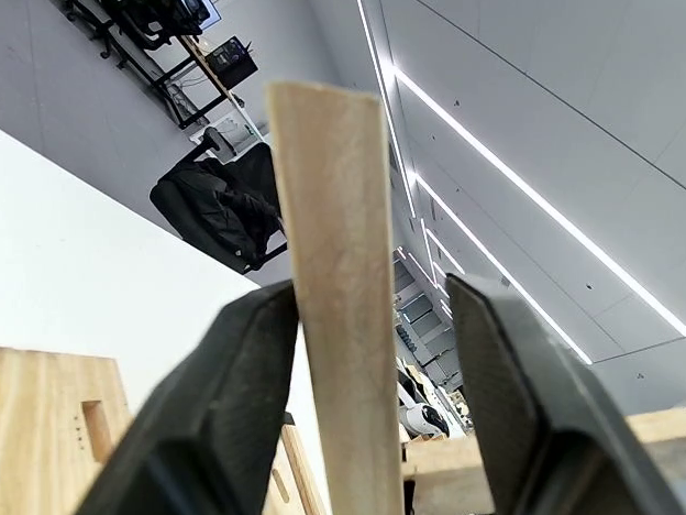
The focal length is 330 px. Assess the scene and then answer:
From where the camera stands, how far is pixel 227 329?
0.069 metres

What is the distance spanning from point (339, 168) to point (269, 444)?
0.065 metres

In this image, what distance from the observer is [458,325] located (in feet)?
0.270

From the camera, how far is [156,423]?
0.175ft

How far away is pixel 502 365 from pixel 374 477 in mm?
63

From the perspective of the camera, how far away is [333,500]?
9.9 cm

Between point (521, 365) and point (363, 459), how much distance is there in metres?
0.062

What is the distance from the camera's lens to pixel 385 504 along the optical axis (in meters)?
0.098

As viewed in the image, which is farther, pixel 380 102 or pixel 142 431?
pixel 380 102

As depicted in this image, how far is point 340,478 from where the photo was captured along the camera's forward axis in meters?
0.096

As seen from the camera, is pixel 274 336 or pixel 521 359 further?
pixel 274 336

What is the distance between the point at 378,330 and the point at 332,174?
4.1 cm

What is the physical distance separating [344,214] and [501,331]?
0.043 meters

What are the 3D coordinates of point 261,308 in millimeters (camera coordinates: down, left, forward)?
(12, 19, 76)

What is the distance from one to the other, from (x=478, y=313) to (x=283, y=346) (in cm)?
4.7

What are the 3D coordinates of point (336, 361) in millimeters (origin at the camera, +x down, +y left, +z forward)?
(27, 2, 86)

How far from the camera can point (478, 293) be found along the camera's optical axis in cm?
7.2

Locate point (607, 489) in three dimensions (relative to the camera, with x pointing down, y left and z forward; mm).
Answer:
(31, -36, 42)

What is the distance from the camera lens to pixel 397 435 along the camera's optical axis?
98 millimetres

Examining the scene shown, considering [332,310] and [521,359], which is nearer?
[521,359]

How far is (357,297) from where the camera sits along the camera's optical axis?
0.277 feet
